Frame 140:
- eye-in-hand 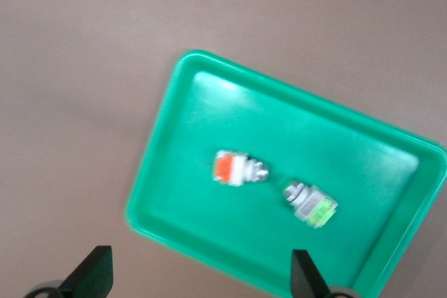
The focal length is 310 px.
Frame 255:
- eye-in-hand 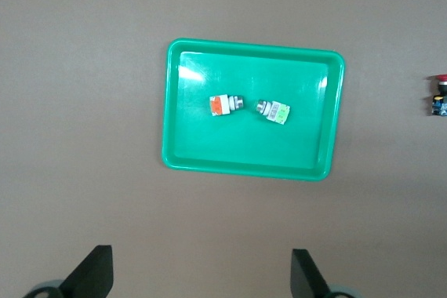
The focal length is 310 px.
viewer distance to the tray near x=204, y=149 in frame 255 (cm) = 63.0
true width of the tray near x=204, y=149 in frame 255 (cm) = 34.1
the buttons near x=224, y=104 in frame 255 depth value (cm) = 58.2
